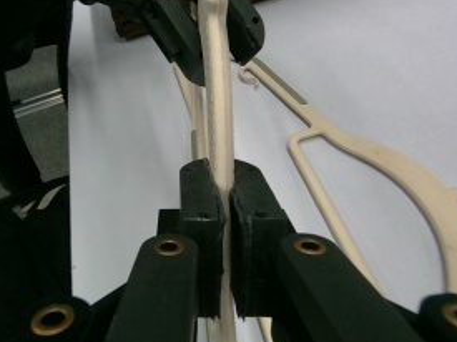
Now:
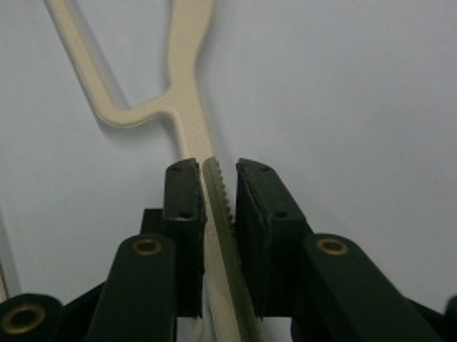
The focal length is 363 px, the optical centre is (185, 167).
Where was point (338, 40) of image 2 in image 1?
out of view
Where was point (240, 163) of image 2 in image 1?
on the gripper
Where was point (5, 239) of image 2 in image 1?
out of view
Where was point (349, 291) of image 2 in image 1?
on the gripper
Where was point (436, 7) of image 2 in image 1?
out of view
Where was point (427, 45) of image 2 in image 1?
out of view
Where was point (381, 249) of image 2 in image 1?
out of view
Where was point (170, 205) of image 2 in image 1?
on the gripper
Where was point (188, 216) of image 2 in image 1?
on the gripper
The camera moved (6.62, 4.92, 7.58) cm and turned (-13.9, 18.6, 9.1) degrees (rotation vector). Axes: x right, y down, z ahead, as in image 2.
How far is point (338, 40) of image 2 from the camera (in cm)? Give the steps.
Match in image 1: out of view, so can't triangulate
Depth ≈ 14.5 cm
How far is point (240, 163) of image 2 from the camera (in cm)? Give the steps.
Match in image 1: it moves with the camera, so can't triangulate
Depth ≈ 9.6 cm
